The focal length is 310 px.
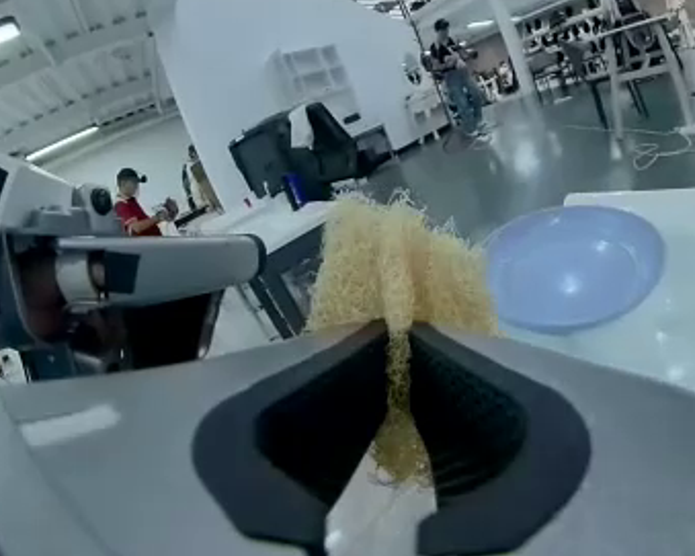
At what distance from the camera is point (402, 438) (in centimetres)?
12.5

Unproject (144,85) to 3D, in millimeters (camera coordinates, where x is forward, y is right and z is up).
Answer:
(3499, -3007, 2441)

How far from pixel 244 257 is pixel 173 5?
3.01 meters

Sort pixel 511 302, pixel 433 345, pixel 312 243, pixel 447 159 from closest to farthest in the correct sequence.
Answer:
pixel 433 345
pixel 511 302
pixel 312 243
pixel 447 159

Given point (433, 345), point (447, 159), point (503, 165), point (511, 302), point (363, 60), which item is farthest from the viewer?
point (363, 60)

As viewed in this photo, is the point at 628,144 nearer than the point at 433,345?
No

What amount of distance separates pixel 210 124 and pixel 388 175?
6.321 ft

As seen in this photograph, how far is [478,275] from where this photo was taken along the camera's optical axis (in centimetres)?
11.8

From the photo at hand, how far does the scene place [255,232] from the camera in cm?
133.5

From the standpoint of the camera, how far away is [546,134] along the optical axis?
85.61 inches

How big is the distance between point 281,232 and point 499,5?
548.7 centimetres

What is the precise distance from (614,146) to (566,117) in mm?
1190

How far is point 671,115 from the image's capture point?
48.34 inches

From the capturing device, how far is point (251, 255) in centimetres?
14.6

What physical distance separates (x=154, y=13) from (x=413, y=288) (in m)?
3.27

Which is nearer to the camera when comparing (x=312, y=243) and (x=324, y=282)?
(x=324, y=282)

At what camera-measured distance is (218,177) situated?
2575 millimetres

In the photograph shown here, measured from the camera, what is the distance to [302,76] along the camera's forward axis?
3083 millimetres

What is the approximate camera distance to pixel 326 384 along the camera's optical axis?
0.09 m

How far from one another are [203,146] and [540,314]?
9.295ft

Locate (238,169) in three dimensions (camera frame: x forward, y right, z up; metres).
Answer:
(2.523, -0.956, 0.880)

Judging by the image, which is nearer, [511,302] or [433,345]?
[433,345]

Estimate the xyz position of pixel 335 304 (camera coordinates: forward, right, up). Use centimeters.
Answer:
(12.5, -0.5, -1.0)
